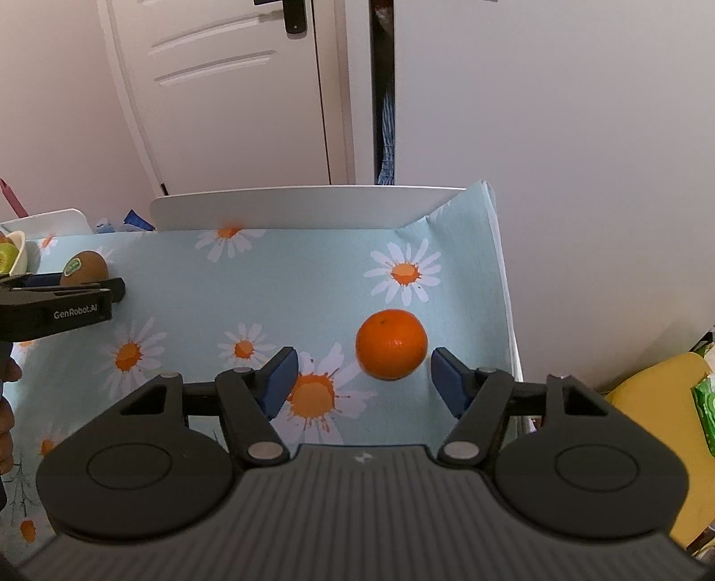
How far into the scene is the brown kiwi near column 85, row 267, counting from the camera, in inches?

Roughly 7.8in from the viewpoint.

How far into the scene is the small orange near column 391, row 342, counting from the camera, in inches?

Roughly 6.1in from the viewpoint.

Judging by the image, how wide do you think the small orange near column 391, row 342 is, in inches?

It's about 1.4in across.

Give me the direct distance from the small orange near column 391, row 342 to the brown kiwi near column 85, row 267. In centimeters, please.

Straight line: 23.8cm.

